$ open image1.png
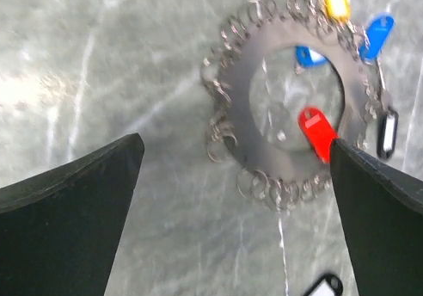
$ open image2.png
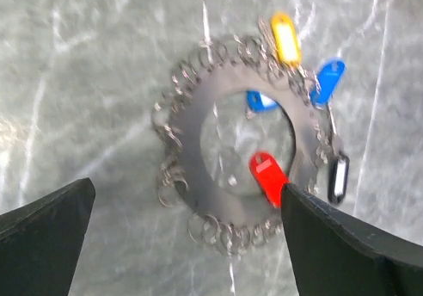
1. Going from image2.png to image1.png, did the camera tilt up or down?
down
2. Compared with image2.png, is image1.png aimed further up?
no
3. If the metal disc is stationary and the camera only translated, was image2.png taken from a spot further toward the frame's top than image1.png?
yes
